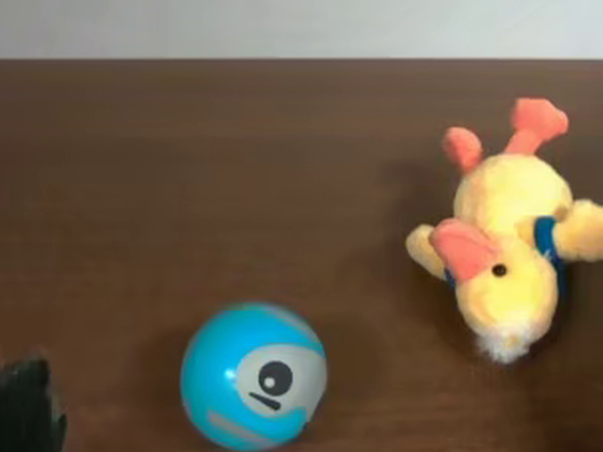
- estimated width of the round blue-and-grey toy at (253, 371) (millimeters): 56
